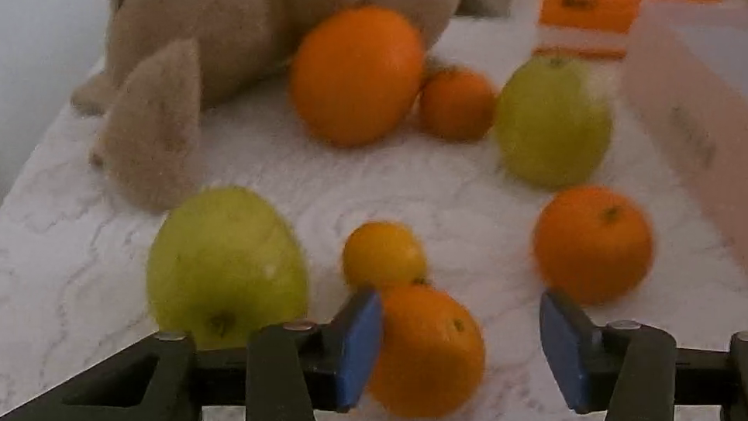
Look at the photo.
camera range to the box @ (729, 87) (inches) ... 9.8
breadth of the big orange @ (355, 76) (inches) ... 2.6
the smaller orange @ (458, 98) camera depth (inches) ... 11.7
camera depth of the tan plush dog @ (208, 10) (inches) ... 10.7
